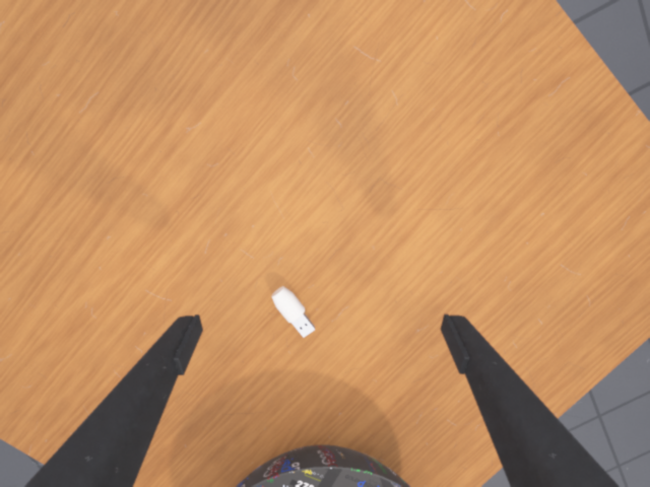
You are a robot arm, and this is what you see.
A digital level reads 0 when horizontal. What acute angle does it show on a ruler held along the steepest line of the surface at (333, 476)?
Around 0°
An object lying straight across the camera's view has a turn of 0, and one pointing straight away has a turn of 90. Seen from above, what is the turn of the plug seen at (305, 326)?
Around 54°
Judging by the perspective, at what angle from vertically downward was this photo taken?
Around 12°
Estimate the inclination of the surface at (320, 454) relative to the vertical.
Around 26°
